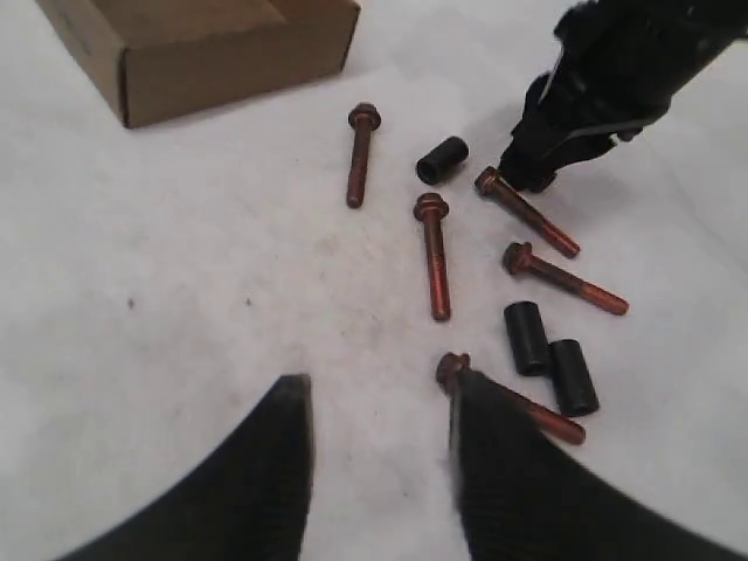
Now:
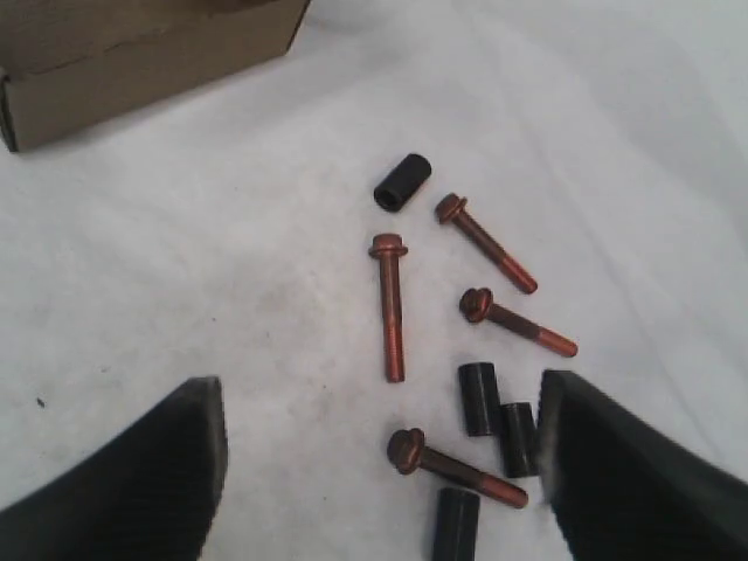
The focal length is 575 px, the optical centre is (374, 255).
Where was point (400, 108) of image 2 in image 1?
[438, 118]
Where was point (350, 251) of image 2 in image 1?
[396, 213]
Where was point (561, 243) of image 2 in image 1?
[601, 226]
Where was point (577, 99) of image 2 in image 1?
hidden
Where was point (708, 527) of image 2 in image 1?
on the gripper
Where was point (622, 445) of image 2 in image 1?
on the gripper
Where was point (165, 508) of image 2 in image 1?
on the gripper
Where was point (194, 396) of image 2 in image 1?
on the gripper
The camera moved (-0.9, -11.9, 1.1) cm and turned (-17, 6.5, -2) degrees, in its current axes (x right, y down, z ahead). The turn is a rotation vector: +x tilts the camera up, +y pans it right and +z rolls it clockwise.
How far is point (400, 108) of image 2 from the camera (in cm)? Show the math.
Match in image 1: (438, 118)
Lens distortion: small
Corrected for the turn = (438, 118) rotated by (17, -6.5, 2) degrees = (384, -79)
Parallax in y = -79 - 108 = -187 px
Pixels from centre = -79 - 255 = -334 px
Depth = (focal length * move down - pixels from centre * move ahead) / parallax = (575 * (-11.9) - (-334) * 1.1) / (-187) = (-6842.5 - (-367.4)) / (-187) = -6475.1 / (-187) = 34.6 cm
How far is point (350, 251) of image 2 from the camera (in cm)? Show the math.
Match in image 1: (396, 213)
Lens distortion: small
Corrected for the turn = (396, 213) rotated by (17, -6.5, 2) degrees = (334, 31)
Parallax in y = 31 - 251 = -220 px
Pixels from centre = 31 - 255 = -224 px
Depth = (focal length * move down - pixels from centre * move ahead) / parallax = (575 * (-11.9) - (-224) * 1.1) / (-220) = (-6842.5 - (-246.4)) / (-220) = -6596.1 / (-220) = 30.0 cm
